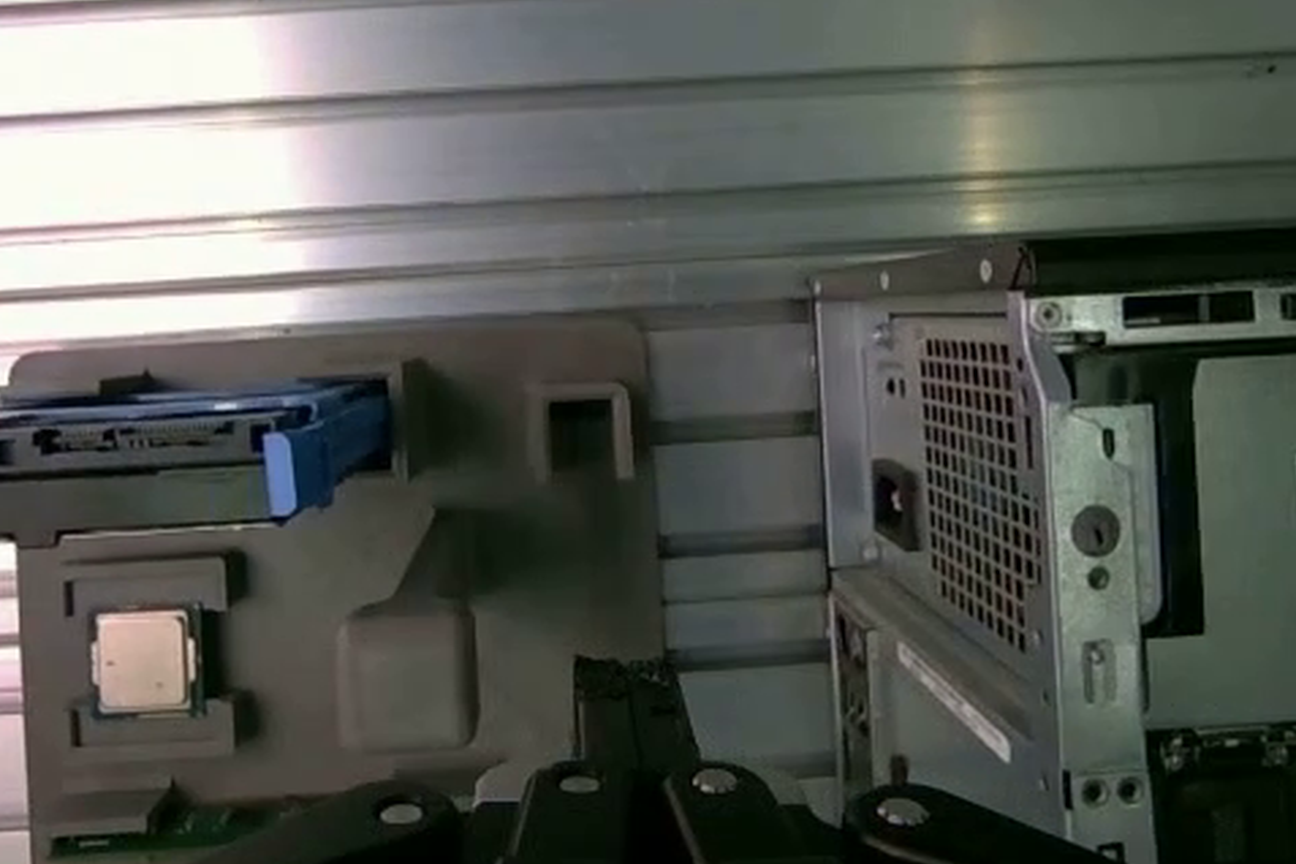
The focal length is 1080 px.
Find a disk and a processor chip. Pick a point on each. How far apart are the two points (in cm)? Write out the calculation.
Disk: pixel (126, 433), depth ≈ 22.0 cm
Processor chip: pixel (142, 661), depth ≈ 34.9 cm
Offset in the image plane ≈ 10.4 cm
Depth offset = 34.9 − 22.0 = 12.9 cm
Total distance = √(offset in the image plane² + depth offset²) = √(10.4² + 12.9²) = 16.6 cm
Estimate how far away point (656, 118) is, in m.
0.38
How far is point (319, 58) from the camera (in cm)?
37.7
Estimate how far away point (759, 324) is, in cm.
37.7
